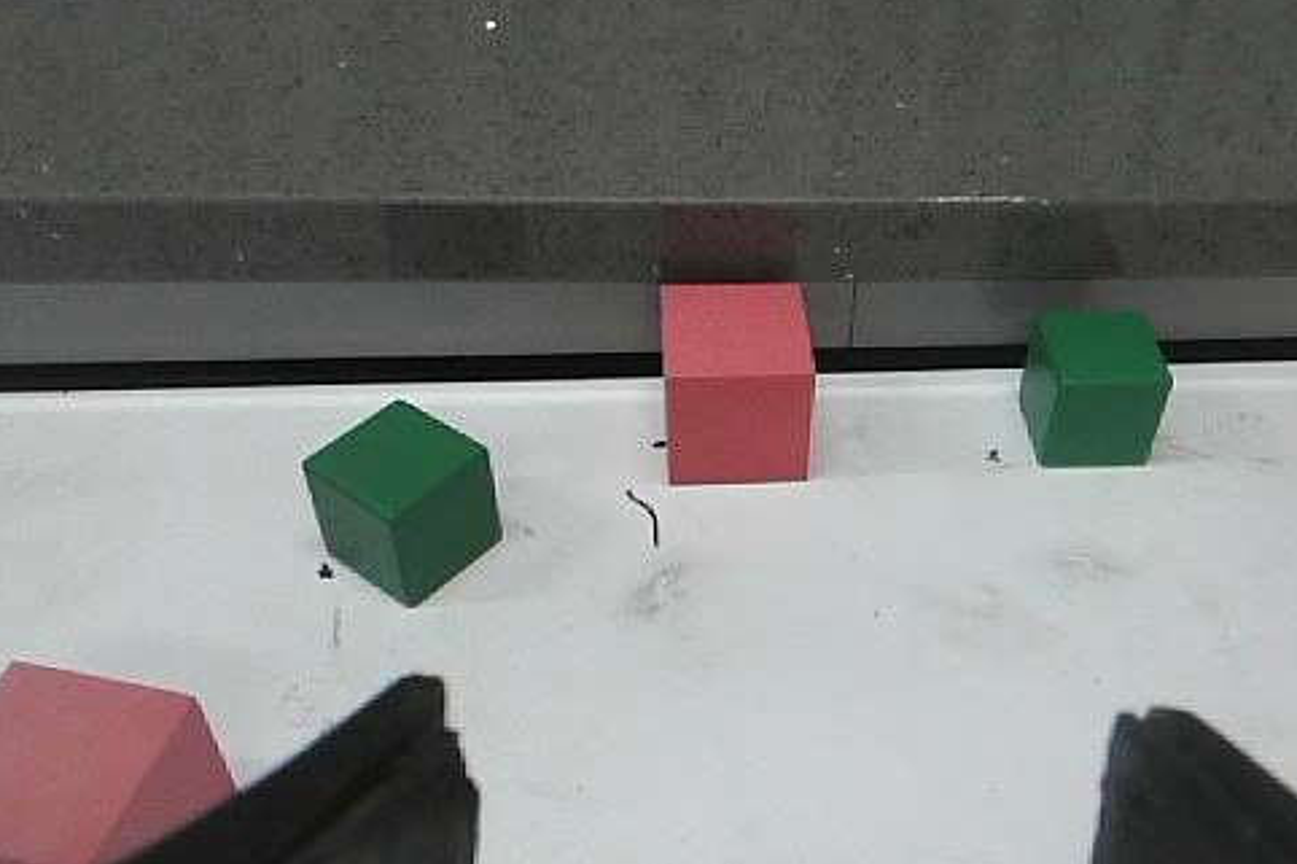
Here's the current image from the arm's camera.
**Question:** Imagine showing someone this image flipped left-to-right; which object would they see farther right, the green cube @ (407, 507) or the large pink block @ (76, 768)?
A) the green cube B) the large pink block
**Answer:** B

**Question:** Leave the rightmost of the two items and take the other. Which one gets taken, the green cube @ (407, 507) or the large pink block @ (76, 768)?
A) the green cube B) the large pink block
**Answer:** B

